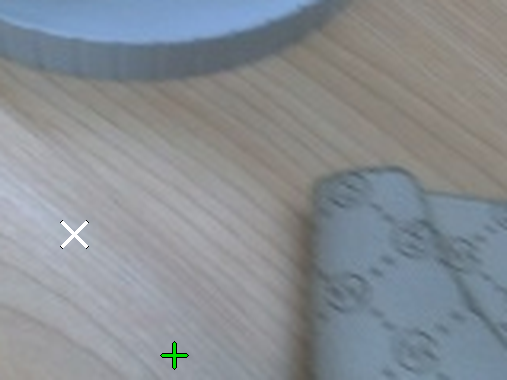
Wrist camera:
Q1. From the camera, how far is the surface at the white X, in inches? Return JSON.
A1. {"result_in": 6.4}

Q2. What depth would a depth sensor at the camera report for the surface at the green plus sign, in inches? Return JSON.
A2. {"result_in": 6.1}

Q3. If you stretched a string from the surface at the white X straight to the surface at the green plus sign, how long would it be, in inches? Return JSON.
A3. {"result_in": 1.5}

